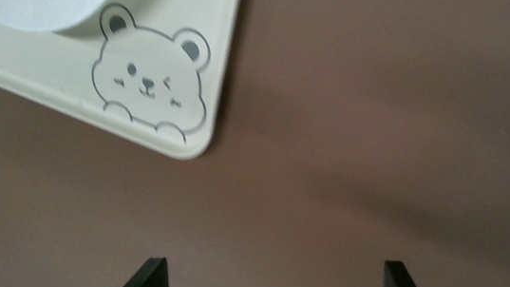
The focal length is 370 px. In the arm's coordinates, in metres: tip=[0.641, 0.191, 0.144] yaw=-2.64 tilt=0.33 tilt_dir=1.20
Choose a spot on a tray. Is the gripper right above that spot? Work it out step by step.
Tray: pixel (137, 71)
Spot straight below the gripper: (334, 150)
Offset right in the picture: about -0.174 m
Offset up in the picture: about 0.060 m
Picture right, in the arm's axes = (cos(yaw), sin(yaw)) = (cos(-2.64), sin(-2.64)) = (-0.877, -0.481)
Picture up, in the arm's axes = (-sin(yaw), cos(yaw)) = (0.481, -0.877)
Move = offset right * picture right + offset up * picture up = -0.174 * (-0.877, -0.481) + 0.060 * (0.481, -0.877) = (0.181, 0.031) m
New position = tip + move = (0.641, 0.191) + (0.181, 0.031) = (0.822, 0.222) m
Distance to move = sqrt(0.181^2 + 0.031^2) = 0.184 m
Lined up (within 0.02 m)? 0.184 >= 0.02, so no
